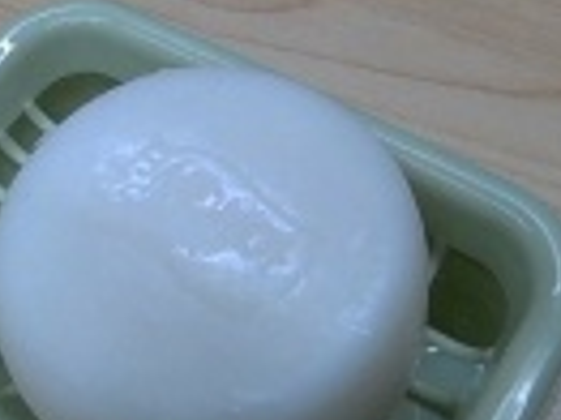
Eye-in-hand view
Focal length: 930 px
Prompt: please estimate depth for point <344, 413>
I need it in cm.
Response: Approx. 12.7 cm

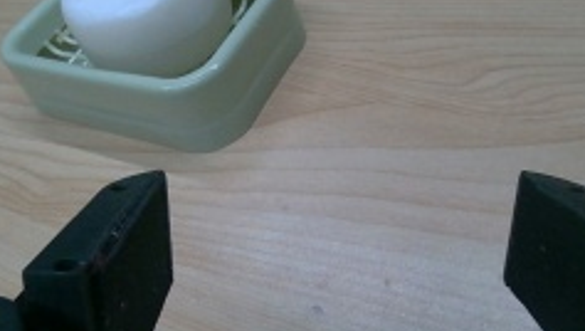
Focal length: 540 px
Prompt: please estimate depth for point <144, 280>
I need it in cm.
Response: Approx. 8.5 cm

